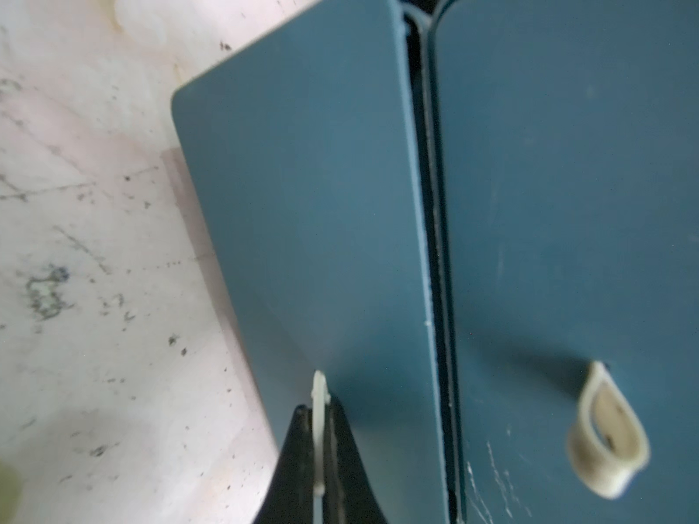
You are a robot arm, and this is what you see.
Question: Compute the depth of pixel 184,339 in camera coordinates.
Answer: Its depth is about 10.1 centimeters.

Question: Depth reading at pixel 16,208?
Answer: Roughly 6.5 centimeters.

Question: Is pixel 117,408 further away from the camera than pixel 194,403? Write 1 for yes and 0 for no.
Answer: 0

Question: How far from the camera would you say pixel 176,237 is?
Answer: About 9.7 centimeters from the camera.

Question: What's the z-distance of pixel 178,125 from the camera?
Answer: Approximately 8.7 centimeters.

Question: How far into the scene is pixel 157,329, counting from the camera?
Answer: I'd estimate 9.3 centimeters.

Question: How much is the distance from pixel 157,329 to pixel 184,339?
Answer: It's about 1.0 centimeters.

